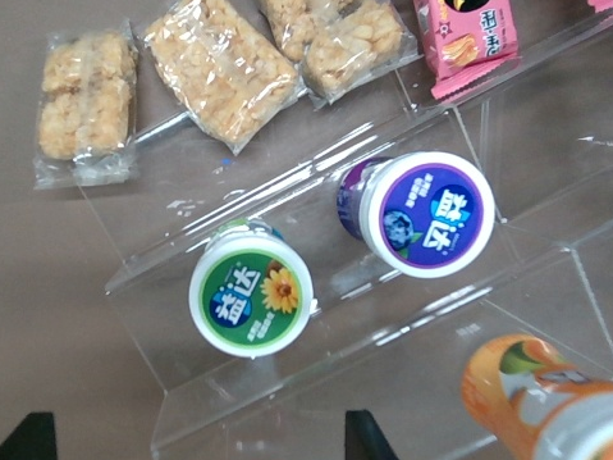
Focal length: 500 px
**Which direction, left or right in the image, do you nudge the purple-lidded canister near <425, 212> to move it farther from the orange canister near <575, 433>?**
left

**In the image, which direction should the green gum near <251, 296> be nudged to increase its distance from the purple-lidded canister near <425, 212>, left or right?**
left

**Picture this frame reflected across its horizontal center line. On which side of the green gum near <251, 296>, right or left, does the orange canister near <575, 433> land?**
right

